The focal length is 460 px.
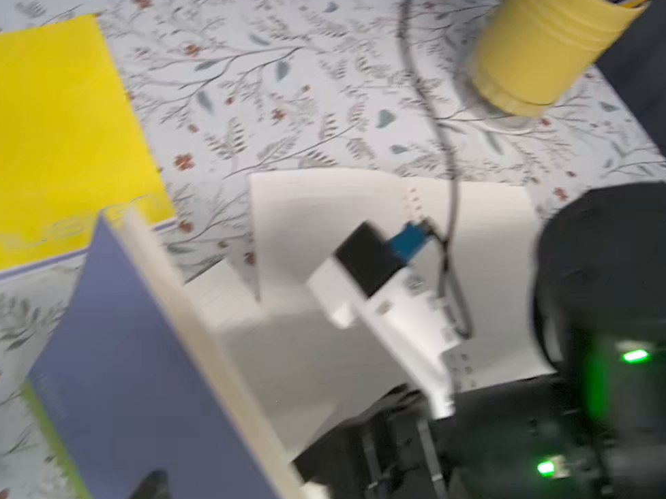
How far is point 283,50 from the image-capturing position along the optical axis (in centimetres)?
48.7

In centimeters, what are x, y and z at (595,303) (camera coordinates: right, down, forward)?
(7.3, 1.4, 13.3)

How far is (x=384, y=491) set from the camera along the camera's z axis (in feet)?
0.58

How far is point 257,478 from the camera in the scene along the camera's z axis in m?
0.16

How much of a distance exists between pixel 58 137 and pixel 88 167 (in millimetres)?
35

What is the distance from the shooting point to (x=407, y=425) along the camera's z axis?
184mm

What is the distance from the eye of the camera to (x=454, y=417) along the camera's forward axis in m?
0.20

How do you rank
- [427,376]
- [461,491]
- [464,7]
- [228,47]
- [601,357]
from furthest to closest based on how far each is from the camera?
[464,7]
[228,47]
[427,376]
[601,357]
[461,491]

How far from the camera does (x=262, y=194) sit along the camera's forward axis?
38.9cm

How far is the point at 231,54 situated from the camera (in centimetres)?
45.9

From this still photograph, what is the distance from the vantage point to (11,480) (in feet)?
0.82

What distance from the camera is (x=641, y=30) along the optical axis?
0.68m

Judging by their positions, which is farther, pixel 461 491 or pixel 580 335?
pixel 580 335

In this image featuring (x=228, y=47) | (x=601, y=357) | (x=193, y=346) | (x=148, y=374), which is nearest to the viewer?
(x=601, y=357)

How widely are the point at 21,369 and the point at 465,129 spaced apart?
0.46 m

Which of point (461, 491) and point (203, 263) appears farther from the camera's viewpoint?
point (203, 263)

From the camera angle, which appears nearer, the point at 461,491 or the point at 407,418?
the point at 461,491

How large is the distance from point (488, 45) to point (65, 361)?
18.87 inches

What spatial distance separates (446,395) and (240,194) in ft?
0.79

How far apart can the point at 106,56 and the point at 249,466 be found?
36.0 centimetres

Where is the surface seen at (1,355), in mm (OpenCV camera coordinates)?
(-207, 61, 276)

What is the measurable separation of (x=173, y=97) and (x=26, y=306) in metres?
0.21

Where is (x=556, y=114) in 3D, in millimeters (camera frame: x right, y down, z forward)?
(279, -159, 588)
